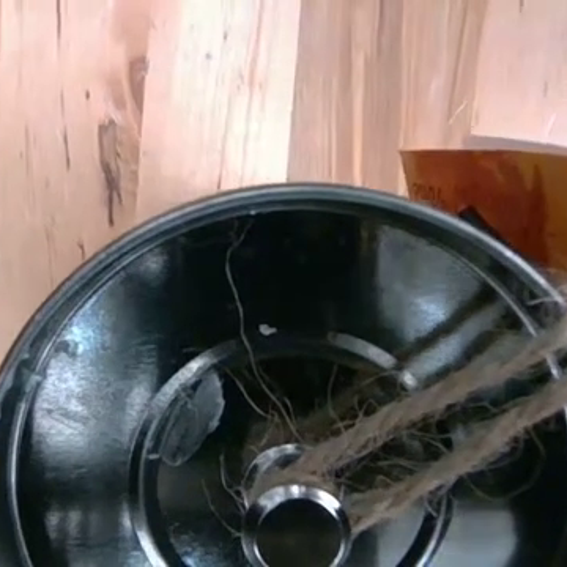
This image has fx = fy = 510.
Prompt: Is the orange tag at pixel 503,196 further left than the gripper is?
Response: no

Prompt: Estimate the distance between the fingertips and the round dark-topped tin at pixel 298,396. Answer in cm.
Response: Estimated at 4.0 cm.

